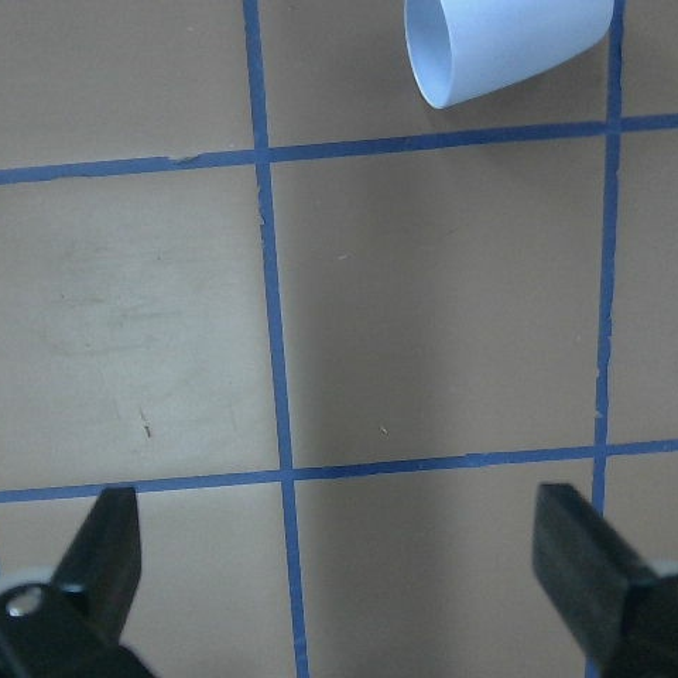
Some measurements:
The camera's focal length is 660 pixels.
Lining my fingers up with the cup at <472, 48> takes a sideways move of 8.5 cm right.
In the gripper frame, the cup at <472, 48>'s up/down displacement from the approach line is 15.2 cm up.
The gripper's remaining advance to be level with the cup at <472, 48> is 24.5 cm.
